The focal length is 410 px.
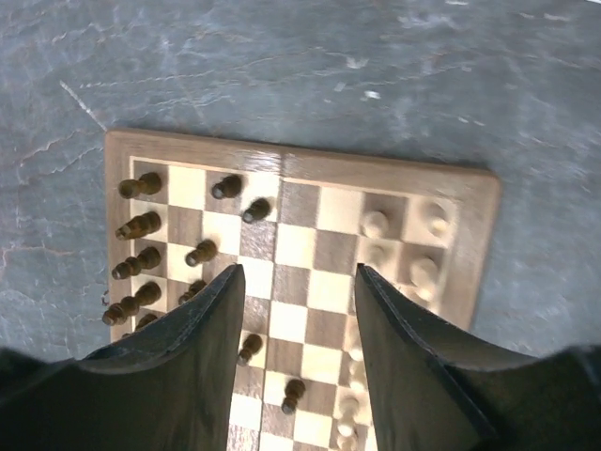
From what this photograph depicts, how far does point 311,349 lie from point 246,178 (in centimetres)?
13.9

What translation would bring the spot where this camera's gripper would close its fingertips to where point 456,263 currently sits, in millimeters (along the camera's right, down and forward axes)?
(106, 8, 123)

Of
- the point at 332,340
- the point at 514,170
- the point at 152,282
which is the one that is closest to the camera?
the point at 514,170

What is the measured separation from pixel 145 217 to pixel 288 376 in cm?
16.6

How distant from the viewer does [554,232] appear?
277 mm

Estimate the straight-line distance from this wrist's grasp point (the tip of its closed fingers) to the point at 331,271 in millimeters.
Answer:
146

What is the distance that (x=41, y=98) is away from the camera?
342 millimetres

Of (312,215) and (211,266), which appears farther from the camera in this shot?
(211,266)

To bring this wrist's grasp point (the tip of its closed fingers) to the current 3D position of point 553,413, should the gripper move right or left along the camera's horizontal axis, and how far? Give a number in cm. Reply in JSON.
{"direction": "right", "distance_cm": 2.4}

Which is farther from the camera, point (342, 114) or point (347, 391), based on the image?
point (347, 391)

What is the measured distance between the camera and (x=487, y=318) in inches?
11.85

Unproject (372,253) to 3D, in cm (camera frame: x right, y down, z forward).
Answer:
(5.0, 1.9, 28.1)

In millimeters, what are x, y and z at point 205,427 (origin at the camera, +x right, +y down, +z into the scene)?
(-20, 43, 86)

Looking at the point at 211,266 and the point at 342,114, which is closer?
the point at 342,114

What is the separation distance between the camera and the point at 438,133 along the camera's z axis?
27.9 centimetres

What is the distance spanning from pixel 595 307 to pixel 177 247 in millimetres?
310

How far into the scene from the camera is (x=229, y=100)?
0.306m

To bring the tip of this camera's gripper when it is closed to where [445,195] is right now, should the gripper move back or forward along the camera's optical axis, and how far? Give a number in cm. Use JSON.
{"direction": "forward", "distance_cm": 11.4}

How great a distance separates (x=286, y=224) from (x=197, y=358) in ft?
0.701

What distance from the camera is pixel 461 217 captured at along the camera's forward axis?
0.866ft

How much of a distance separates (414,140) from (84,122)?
0.267m

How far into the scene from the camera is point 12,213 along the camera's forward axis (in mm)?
378

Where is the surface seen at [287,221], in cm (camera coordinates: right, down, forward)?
(-0.9, -0.3, 29.1)

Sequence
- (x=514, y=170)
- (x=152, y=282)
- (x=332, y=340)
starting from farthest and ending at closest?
(x=152, y=282), (x=332, y=340), (x=514, y=170)

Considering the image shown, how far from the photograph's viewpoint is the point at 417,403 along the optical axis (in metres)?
0.067

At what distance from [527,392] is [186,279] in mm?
306

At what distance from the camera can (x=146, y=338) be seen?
83 mm
